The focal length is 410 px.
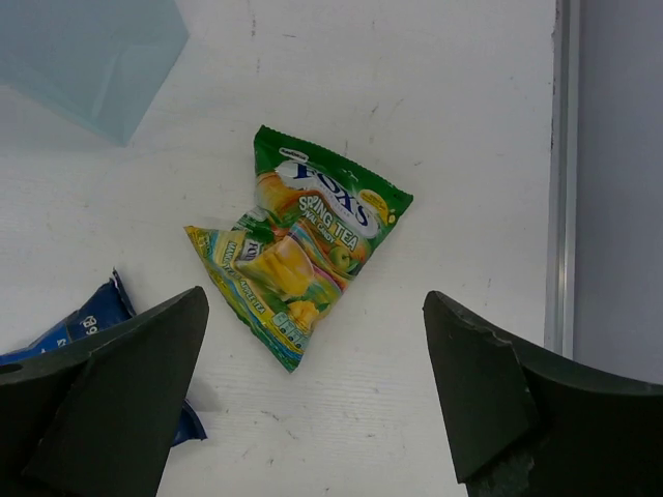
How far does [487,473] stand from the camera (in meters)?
0.091

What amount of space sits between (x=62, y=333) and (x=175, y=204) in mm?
125

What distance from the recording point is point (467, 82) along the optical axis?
364 mm

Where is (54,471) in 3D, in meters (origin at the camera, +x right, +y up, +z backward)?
(-0.049, -0.038, -0.071)

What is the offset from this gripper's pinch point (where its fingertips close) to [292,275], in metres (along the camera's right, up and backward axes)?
(-0.021, 0.002, -0.132)

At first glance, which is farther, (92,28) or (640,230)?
(640,230)

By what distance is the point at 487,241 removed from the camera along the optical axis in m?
0.355

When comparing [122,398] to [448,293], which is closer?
[122,398]

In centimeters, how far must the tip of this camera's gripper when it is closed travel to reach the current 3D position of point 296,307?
14.1

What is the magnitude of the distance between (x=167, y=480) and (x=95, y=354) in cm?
29.3

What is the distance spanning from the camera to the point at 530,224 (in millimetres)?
360

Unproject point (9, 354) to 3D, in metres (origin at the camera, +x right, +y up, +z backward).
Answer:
(-0.233, -0.072, -0.290)

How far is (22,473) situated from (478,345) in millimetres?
92

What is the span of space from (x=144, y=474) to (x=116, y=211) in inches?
10.81

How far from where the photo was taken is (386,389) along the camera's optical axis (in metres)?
0.338

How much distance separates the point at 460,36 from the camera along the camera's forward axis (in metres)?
0.366

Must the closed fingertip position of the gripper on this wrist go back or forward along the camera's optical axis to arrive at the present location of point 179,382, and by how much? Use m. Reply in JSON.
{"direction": "back", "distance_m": 0.025}

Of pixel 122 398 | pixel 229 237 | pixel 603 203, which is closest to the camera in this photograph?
pixel 122 398

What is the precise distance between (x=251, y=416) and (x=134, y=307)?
12.9cm

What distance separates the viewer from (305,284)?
0.942ft

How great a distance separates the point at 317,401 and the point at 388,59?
301mm

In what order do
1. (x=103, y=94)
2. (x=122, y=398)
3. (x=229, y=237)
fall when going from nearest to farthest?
1. (x=122, y=398)
2. (x=229, y=237)
3. (x=103, y=94)

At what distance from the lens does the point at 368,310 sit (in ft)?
1.120

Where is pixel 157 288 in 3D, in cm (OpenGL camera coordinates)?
(-14.0, -2.7, -32.6)

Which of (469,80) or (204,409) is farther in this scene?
(469,80)

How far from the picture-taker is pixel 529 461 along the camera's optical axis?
7.2 cm

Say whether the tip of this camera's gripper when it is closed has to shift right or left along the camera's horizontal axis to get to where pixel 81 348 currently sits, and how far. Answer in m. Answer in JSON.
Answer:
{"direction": "left", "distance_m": 0.049}
